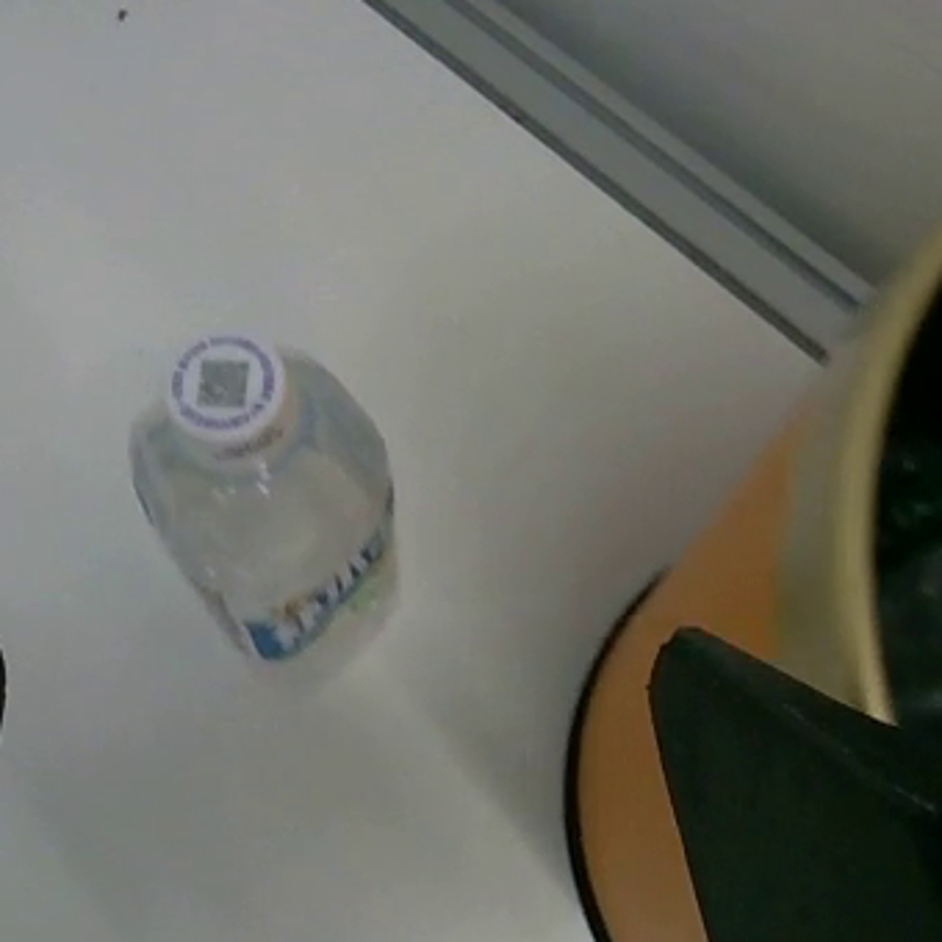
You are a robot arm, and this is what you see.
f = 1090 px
Quick one: is the gripper right or left of the white cap at pixel (225, 386) in the frame?
=> right
Would the gripper be moving away from the white-capped bottle at pixel (261, 461) if it traveled left? Return a boolean.
=> false
Hey, if I nudge the gripper 200 mm forward, are the fingertips going to end up short of the white-capped bottle at pixel (261, 461)? Return a boolean.
=> false
